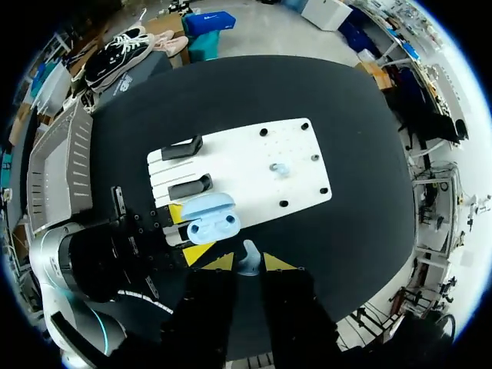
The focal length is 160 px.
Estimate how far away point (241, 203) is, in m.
0.250
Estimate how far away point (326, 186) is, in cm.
27.1
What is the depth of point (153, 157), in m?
0.232
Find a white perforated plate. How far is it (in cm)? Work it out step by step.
Position in the image: (238, 157)
Endpoints: (226, 131), (250, 225)
Size in pixels = sqrt((250 - 226)^2 + (225 - 131)^2) = 97 px
Actual size ≈ 15.8 cm
Distance from the camera = focal length * actual size / size in pixels = 160 * 15.8 / 97 = 26.1 cm
